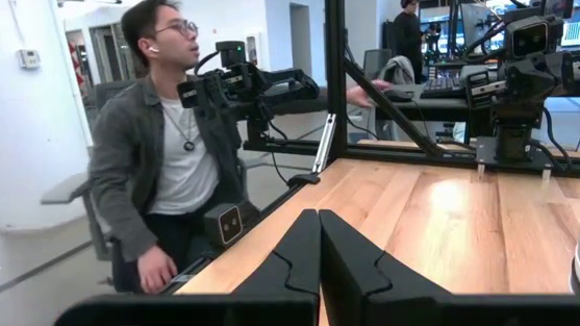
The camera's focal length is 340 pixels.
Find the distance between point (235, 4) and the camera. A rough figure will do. Close to 497 centimeters.
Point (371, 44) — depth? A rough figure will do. It's 501 centimeters away.
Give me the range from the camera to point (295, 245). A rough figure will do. I'd say 8 centimeters.
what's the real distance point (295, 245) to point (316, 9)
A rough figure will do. Close to 589 centimeters.
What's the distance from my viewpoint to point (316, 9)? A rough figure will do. Maybe 541 centimeters.
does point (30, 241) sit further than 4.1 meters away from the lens no
